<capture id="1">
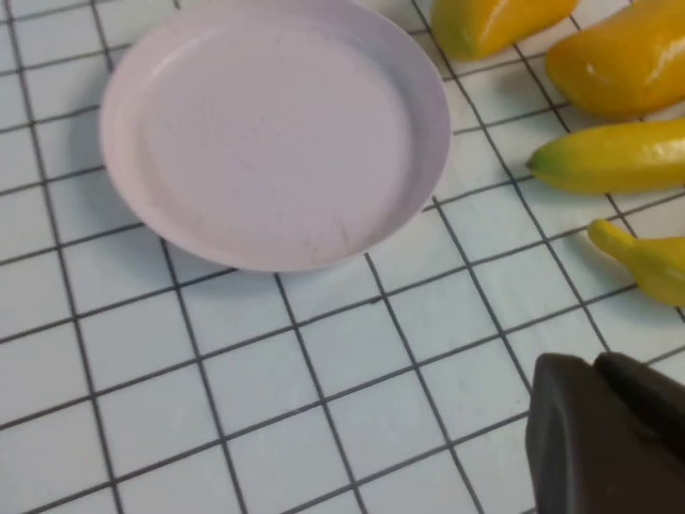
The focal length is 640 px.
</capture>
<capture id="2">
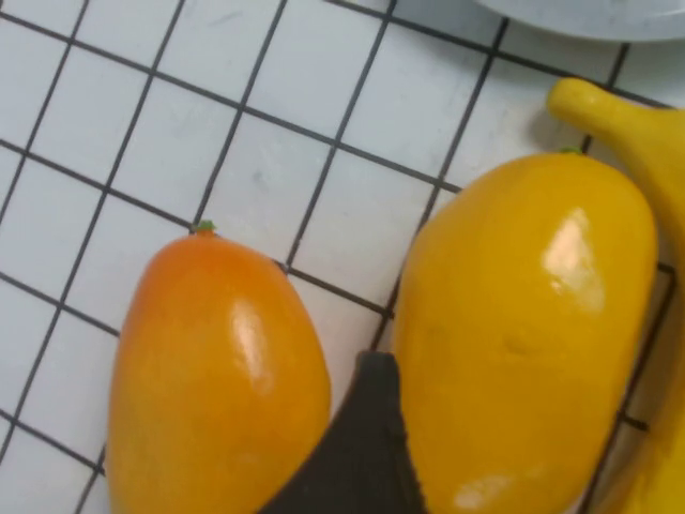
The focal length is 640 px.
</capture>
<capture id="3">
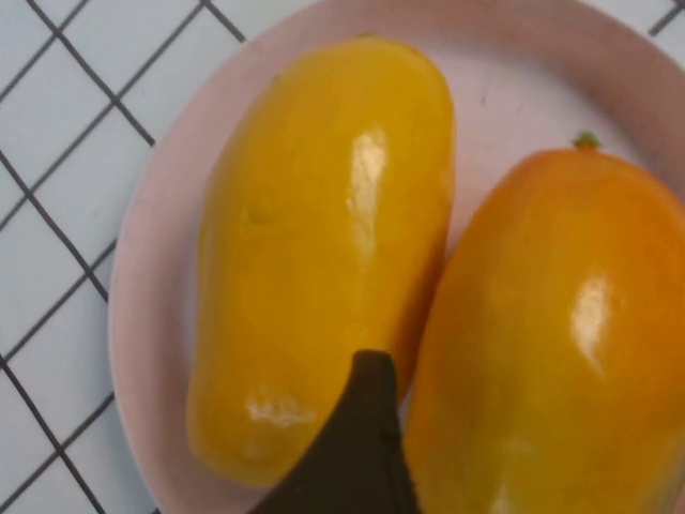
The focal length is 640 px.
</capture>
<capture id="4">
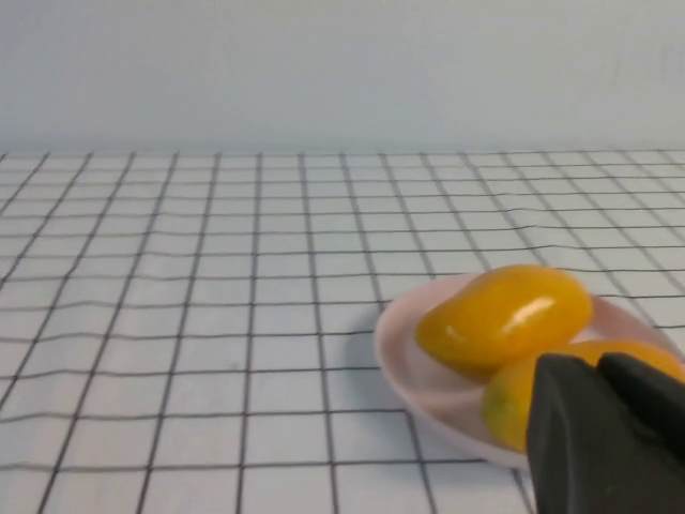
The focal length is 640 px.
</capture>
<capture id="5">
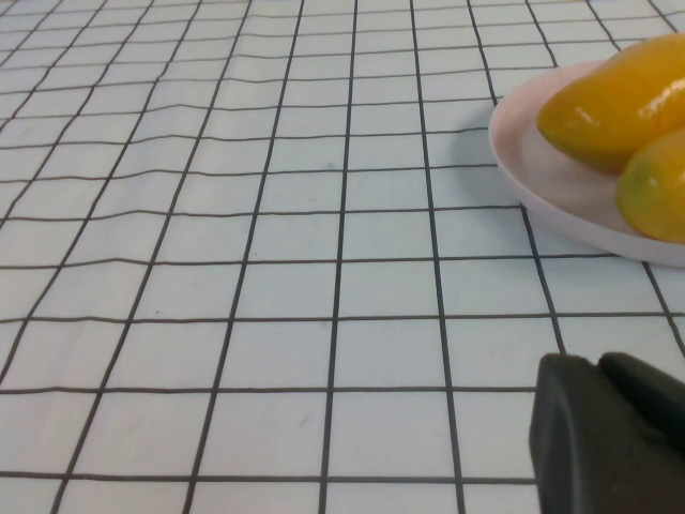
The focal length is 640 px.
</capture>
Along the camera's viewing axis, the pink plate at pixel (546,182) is 35.4 cm out.
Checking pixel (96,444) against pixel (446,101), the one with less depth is pixel (96,444).
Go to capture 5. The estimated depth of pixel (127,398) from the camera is 27.2 cm.
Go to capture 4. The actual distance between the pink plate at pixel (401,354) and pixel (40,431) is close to 22.0 cm.
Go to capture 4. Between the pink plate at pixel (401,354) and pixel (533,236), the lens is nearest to the pink plate at pixel (401,354).
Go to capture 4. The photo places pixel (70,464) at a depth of 34.8 cm.
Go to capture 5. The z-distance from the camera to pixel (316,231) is 34.4 cm.
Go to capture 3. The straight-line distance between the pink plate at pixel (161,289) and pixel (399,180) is 10.1 cm.
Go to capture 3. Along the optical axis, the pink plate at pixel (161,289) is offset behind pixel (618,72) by 4.2 cm.
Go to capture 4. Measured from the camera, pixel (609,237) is 58.0 cm away.
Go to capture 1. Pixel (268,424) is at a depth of 29.5 cm.
